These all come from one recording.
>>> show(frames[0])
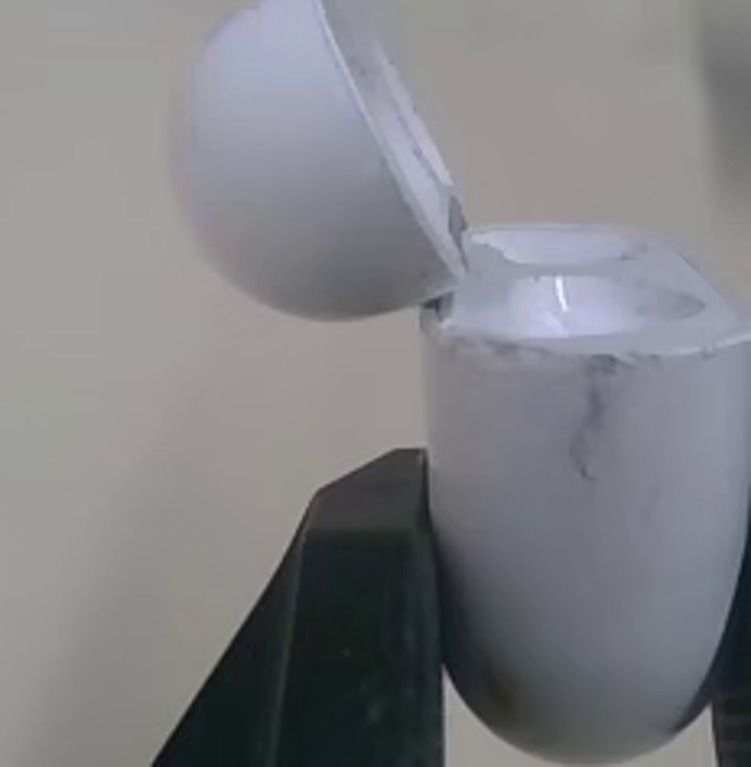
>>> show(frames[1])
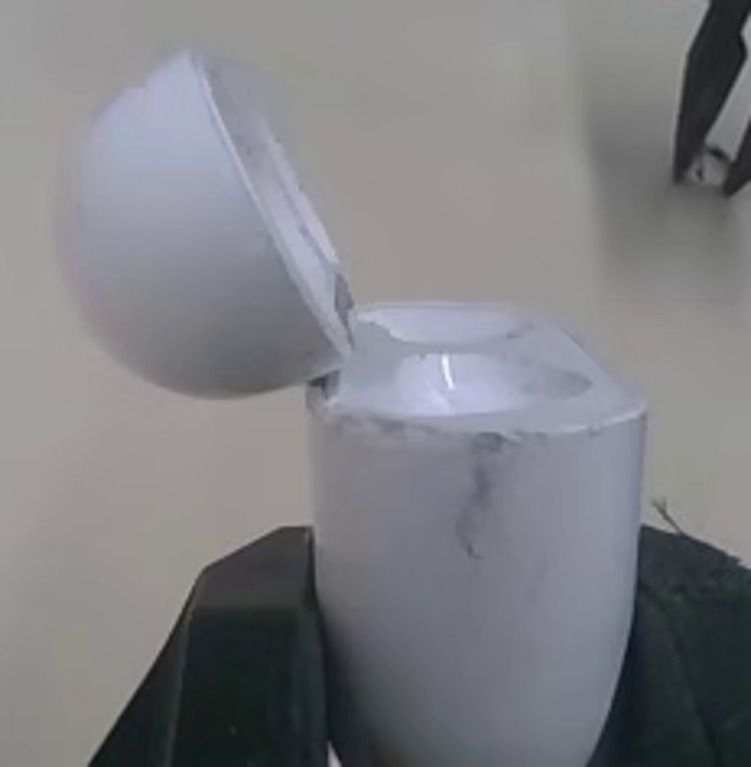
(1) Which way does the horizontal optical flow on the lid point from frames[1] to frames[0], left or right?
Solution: Right
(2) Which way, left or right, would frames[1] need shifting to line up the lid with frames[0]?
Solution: Right
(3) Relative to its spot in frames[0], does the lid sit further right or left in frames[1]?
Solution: Left
